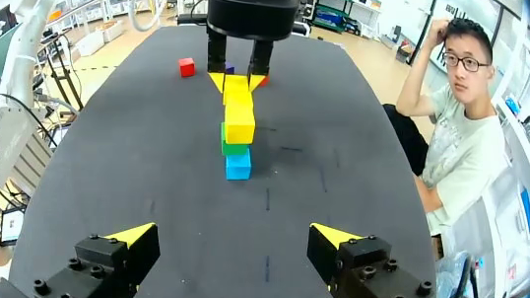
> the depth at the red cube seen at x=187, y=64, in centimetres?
40.1 centimetres
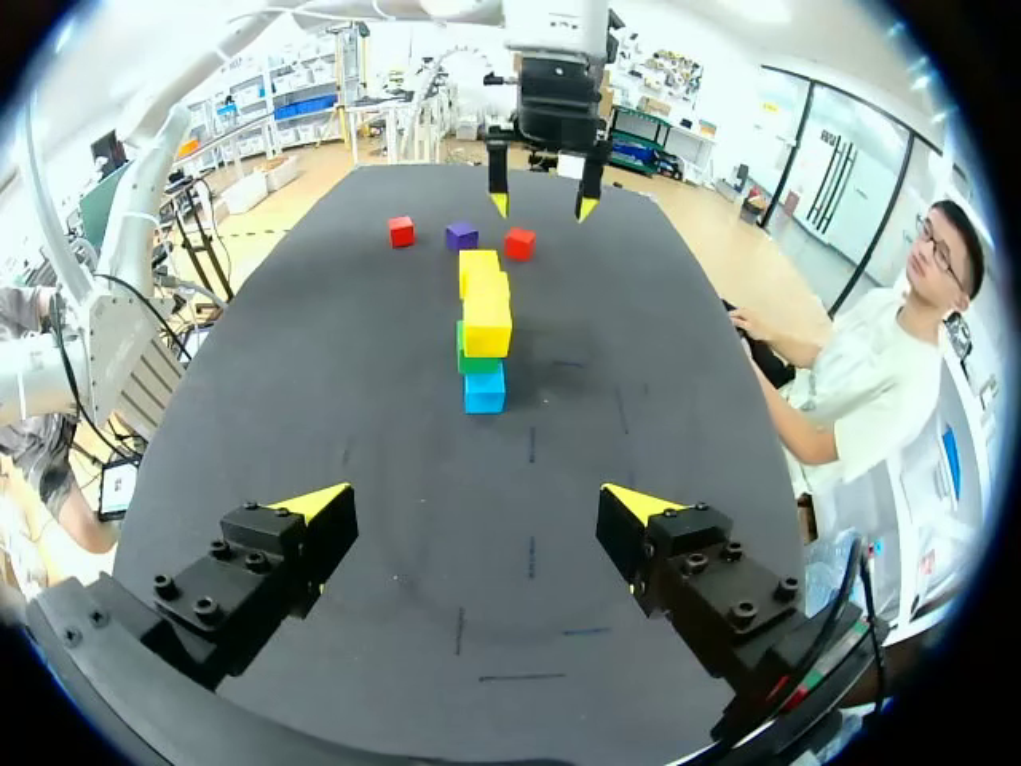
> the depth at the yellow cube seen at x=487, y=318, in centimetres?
21.5 centimetres
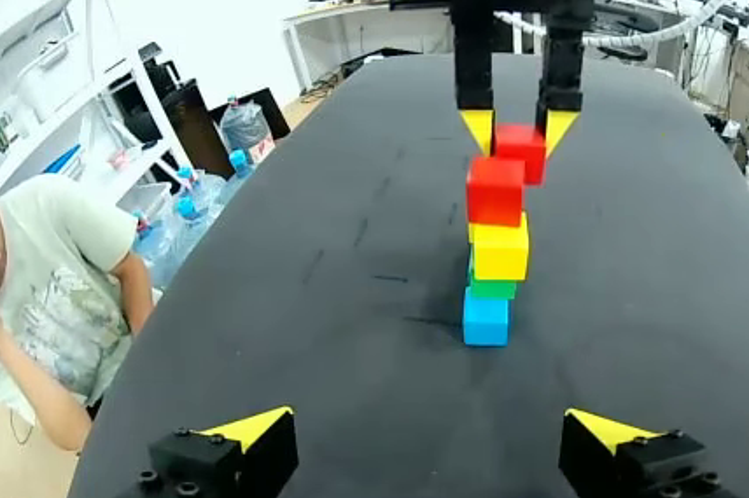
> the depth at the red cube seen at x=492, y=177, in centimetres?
19.3 centimetres
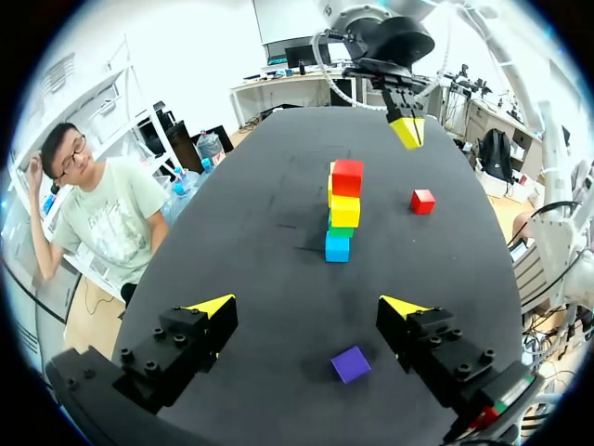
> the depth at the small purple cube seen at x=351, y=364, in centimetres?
15.4 centimetres
